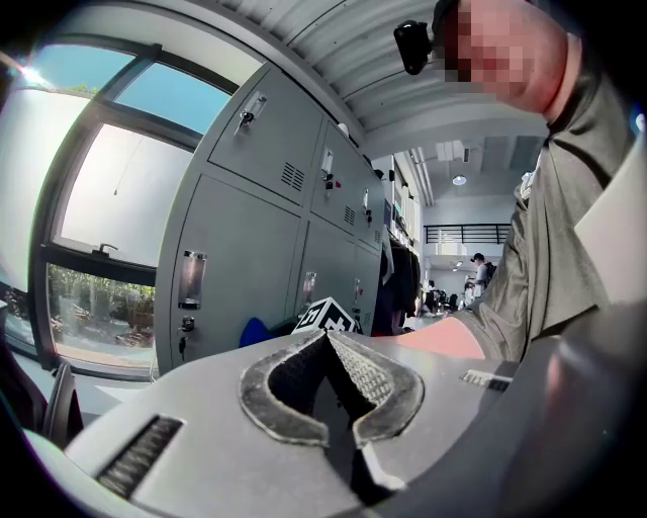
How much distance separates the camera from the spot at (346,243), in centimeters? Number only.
58.3

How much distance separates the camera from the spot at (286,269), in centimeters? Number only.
38.3

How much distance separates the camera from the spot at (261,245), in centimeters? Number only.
32.9

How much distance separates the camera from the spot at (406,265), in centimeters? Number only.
147.0

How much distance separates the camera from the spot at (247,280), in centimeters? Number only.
30.6

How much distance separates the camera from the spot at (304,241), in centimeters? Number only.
42.5

